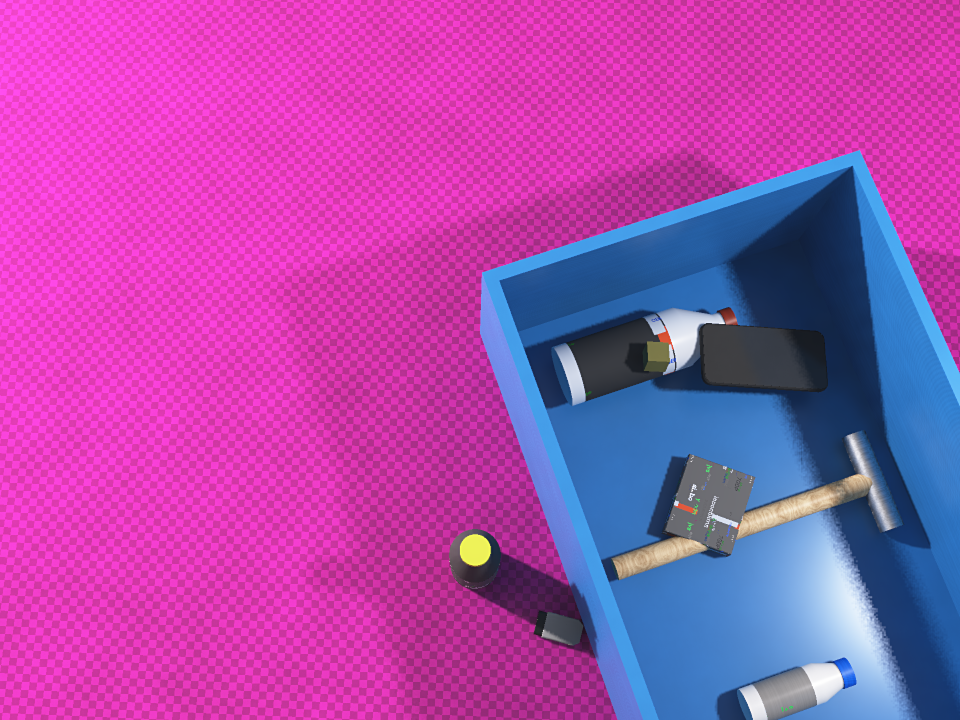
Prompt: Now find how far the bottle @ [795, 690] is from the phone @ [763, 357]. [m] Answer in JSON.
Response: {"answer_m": 0.35}

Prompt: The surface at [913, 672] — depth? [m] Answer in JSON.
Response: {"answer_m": 1.36}

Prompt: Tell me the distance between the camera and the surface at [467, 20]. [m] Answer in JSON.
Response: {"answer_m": 1.55}

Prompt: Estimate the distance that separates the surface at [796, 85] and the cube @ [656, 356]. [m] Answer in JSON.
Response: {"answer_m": 0.42}

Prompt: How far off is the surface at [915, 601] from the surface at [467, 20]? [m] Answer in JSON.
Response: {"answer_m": 0.85}

